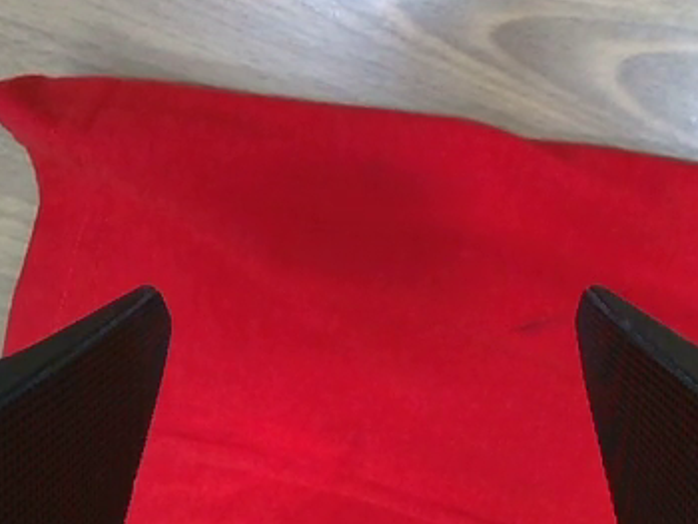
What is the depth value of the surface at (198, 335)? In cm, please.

Depth: 24.4 centimeters.

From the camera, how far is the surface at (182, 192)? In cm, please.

Close to 22.9 centimeters.

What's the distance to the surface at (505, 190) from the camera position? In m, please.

Estimated at 0.216 meters.

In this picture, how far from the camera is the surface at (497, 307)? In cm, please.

About 22.7 centimeters from the camera.

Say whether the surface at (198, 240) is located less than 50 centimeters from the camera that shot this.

Yes.

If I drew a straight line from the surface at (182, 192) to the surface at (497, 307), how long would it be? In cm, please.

Approximately 9.7 centimeters.

